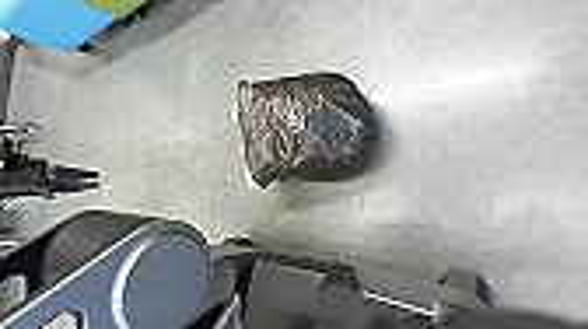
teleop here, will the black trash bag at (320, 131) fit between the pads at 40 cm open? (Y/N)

Y

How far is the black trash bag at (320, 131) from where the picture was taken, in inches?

Approx. 26.7 in

